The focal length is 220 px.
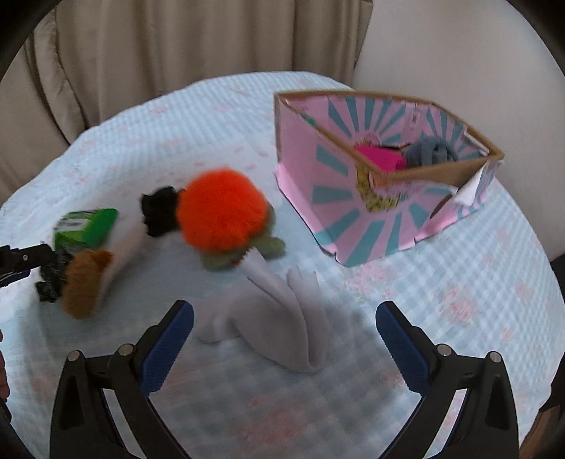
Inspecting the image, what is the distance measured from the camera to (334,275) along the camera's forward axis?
18.8cm

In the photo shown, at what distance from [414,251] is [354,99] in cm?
20.1

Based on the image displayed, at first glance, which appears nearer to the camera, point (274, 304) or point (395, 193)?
point (395, 193)

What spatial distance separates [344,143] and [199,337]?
0.592 feet

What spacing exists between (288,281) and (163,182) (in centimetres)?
22.1

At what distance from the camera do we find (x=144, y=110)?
1.242 feet

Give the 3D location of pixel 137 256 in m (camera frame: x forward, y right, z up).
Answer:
(0.189, -0.152, -0.018)

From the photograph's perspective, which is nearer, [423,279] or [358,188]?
[358,188]

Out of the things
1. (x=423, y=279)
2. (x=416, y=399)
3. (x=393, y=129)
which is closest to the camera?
(x=416, y=399)

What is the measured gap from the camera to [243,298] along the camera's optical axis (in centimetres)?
17.1

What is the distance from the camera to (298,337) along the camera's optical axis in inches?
6.09

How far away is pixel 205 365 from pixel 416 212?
0.663ft

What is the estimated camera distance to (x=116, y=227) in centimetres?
21.7

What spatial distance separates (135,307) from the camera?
162 millimetres

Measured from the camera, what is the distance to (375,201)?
0.13m

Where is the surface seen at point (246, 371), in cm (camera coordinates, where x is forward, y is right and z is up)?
(14.0, -2.8, -9.9)

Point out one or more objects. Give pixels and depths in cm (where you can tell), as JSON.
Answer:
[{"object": "orange pompom toy", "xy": [222, 212], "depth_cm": 15.9}, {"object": "pale wall", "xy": [459, 53]}, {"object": "pink-and-teal cardboard box", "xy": [318, 184], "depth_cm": 17.8}, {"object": "folded grey sock", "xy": [283, 318], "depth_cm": 16.1}]

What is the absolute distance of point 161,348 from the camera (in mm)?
69
